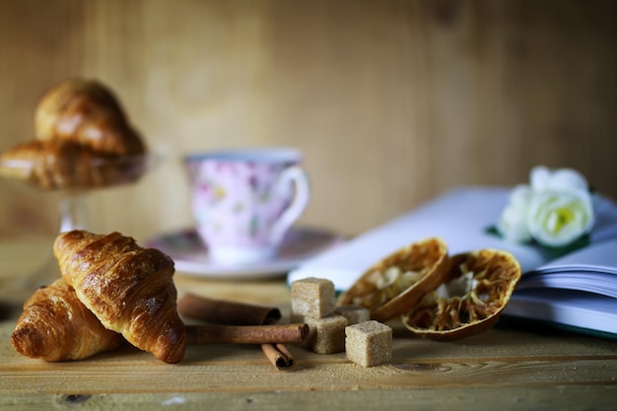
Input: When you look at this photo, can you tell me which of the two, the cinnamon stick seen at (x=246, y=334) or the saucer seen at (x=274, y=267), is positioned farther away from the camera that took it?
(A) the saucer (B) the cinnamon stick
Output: A
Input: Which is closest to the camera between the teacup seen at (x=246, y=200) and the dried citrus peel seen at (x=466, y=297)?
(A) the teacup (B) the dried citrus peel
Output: B
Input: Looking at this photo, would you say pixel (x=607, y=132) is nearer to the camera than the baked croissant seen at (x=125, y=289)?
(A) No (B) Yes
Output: A
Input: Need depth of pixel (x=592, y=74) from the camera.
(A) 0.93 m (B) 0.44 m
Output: A
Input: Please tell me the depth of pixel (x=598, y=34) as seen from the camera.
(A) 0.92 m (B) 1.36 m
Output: A
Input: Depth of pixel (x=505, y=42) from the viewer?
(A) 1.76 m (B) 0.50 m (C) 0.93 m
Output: C
